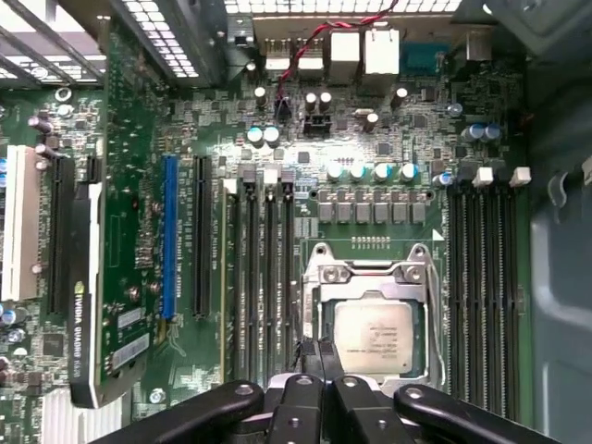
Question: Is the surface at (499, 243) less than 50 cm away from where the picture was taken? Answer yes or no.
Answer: yes

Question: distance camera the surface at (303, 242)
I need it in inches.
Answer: approximately 8.2 in

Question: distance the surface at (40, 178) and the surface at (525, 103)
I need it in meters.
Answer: approximately 0.285 m

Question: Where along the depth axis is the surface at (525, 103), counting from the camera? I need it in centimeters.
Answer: approximately 21.0 cm

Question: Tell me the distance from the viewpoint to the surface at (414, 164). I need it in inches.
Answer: approximately 8.3 in

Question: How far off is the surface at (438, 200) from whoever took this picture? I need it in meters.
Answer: approximately 0.209 m

